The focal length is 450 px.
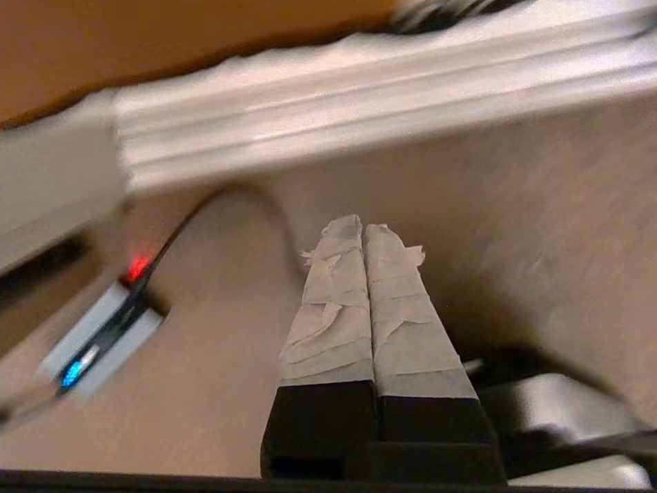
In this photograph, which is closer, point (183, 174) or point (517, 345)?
point (183, 174)

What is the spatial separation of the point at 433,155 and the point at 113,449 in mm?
822

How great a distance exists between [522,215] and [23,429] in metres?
1.02

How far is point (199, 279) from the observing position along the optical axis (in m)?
0.79

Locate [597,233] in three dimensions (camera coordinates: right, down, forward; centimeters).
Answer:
(50.7, -2.4, 87.1)

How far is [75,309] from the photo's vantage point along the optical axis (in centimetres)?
77.9

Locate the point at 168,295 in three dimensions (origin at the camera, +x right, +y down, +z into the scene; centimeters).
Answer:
(-28.7, 8.7, 79.4)

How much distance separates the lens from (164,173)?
0.68 metres

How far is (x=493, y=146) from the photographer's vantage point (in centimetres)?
80.4

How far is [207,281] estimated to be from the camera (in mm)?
796

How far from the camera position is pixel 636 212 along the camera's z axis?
2.854 ft

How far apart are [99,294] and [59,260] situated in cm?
9.0

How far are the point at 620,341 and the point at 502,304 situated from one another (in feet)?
0.90

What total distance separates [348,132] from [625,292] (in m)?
0.66

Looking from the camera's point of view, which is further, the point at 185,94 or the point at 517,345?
the point at 517,345

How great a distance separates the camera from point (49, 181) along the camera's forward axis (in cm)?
49.3

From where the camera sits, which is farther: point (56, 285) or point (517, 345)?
point (517, 345)

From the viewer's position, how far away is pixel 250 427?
34.64 inches

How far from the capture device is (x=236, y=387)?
33.56 inches

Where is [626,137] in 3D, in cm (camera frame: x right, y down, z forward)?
(53.5, -19.6, 83.0)

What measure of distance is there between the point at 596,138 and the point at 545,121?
4.13 inches
